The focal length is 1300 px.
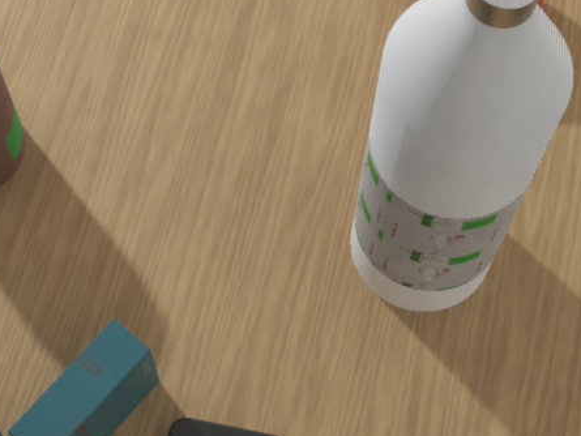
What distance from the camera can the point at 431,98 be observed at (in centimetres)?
57.3

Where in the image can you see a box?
[86,404]

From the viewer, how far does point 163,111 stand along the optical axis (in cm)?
84.5

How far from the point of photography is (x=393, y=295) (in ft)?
2.58

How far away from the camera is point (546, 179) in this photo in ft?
2.73

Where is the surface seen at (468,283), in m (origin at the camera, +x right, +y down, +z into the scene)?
(0.104, 0.039, 0.768)

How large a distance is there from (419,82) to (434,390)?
264 mm

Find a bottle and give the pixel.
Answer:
[457,132]

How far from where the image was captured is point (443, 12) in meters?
0.56

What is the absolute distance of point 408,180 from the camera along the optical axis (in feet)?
2.08

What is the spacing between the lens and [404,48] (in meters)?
0.58

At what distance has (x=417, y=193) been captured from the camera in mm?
641

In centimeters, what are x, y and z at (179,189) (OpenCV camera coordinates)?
(-7.0, -1.8, 82.5)
